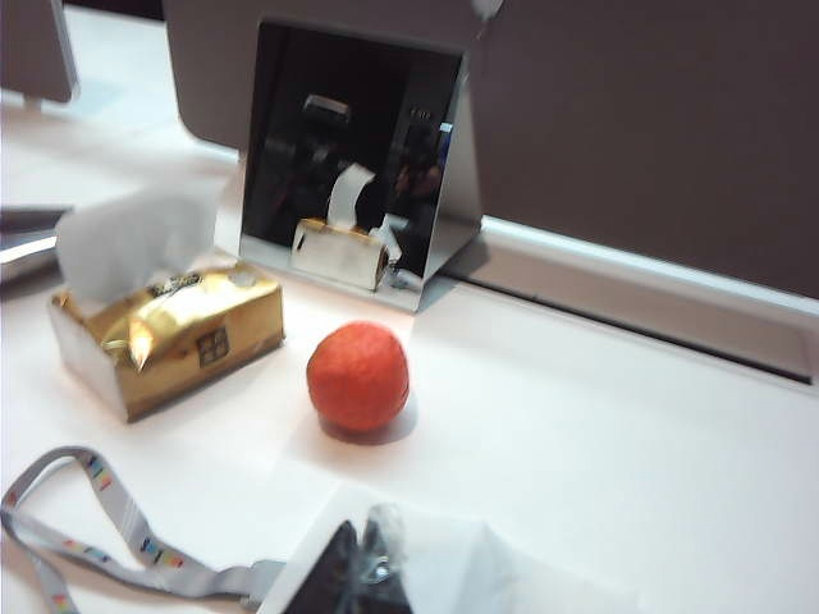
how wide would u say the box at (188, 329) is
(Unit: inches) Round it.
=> ~3 in.
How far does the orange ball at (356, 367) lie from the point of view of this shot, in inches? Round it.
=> ~15 in.
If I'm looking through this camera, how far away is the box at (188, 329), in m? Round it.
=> ~0.40 m.
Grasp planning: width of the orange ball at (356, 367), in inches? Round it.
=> ~3 in.
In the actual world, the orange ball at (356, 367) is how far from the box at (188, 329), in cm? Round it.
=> ~12 cm.
